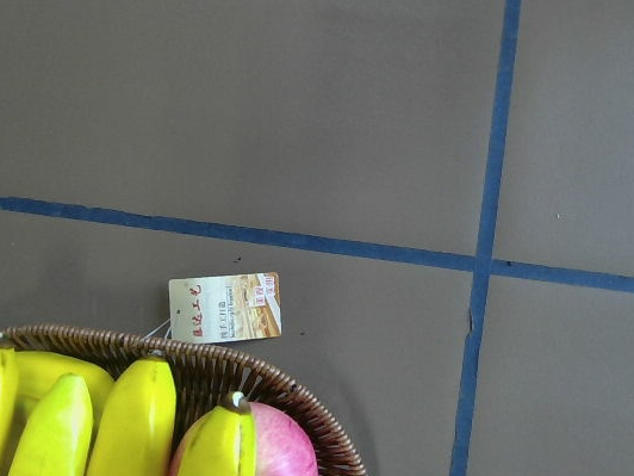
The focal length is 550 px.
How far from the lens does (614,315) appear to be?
14.01 inches

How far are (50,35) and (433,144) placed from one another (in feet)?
0.916

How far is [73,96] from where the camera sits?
0.381m

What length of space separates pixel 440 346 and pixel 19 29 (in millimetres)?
366

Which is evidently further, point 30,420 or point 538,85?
point 538,85

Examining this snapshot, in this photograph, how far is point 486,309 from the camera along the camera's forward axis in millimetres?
360

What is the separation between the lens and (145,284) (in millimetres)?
372

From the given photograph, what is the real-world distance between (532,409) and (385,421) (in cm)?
9.3

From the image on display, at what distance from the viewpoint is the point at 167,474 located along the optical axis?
294 millimetres

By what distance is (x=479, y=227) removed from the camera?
36.3cm

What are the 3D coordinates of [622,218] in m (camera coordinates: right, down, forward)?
(0.196, -0.012, 0.358)

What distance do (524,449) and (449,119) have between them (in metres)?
0.217

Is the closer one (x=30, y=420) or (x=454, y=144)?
(x=30, y=420)

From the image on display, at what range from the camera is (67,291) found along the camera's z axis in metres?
0.374

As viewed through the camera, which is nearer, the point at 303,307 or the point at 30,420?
the point at 30,420

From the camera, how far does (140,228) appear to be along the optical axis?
374 millimetres

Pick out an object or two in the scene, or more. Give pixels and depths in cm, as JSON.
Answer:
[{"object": "pink apple", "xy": [283, 458], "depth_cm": 28.5}]

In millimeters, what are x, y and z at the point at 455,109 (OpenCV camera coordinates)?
(92, -86, 367)
